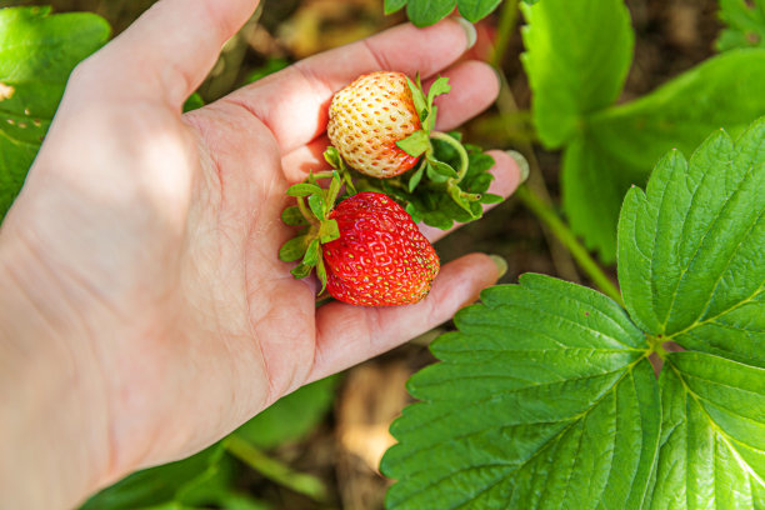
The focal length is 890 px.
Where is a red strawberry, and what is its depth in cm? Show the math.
Location: (378, 254)
Edge pixels: (340, 203), (413, 301)
Span in the image = √((413 - 340)² + (301 - 203)²) = 122 px
Real span ≈ 3.4 cm
Distance = focal length · real span / span in the image = 890 · 3.4 / 122 = 24.8 cm
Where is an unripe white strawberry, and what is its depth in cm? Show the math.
Location: (374, 124)
Edge pixels: (374, 73), (374, 176)
Span in the image = 176 - 73 = 103 px
Real span ≈ 3.0 cm
Distance = focal length · real span / span in the image = 890 · 3.0 / 103 = 25.9 cm
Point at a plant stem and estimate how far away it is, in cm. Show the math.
Location: (569, 241)
Edge pixels: (520, 186), (623, 306)
Span in the image = √((623 - 520)² + (306 - 186)²) = 158 px
Real span ≈ 5.5 cm
Distance = focal length · real span / span in the image = 890 · 5.5 / 158 = 31.0 cm
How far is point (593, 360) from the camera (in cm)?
25.0
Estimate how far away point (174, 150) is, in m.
0.220
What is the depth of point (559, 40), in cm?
29.8
